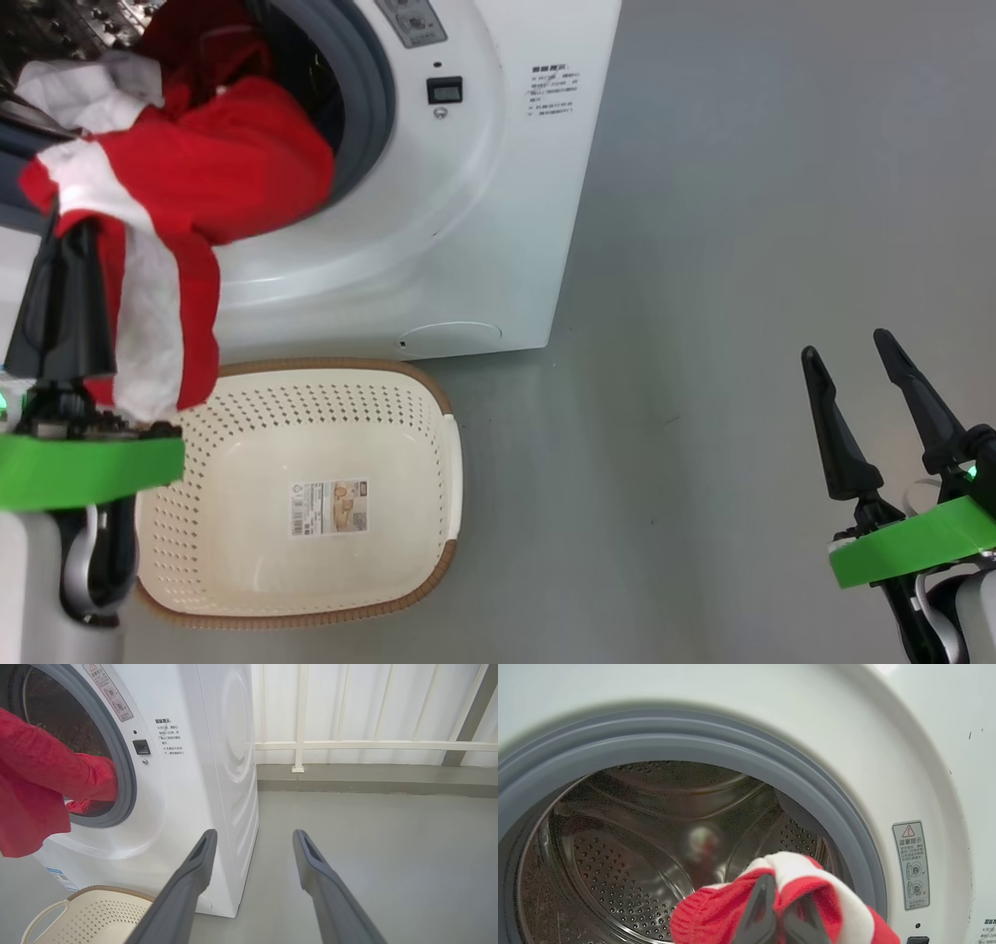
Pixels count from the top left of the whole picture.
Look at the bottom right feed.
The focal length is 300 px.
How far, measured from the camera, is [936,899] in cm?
23.6

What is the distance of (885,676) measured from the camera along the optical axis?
185mm

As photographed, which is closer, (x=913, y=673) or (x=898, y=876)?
(x=913, y=673)

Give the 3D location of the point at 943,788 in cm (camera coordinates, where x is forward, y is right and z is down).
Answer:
(20.7, 14.5, -1.2)

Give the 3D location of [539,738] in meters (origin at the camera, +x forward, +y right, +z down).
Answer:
(0.183, -0.114, -0.036)

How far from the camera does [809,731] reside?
0.642ft

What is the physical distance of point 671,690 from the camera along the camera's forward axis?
186mm

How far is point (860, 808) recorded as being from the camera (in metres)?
0.214

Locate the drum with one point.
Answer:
(641, 859)

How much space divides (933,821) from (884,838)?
43 mm

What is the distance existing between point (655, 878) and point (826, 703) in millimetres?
410

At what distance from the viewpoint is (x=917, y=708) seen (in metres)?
0.190

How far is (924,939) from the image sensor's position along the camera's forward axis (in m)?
0.240

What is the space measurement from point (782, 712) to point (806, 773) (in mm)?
42

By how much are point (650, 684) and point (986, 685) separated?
0.222 m

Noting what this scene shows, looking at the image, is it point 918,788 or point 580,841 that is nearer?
point 918,788

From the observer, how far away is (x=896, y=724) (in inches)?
7.88
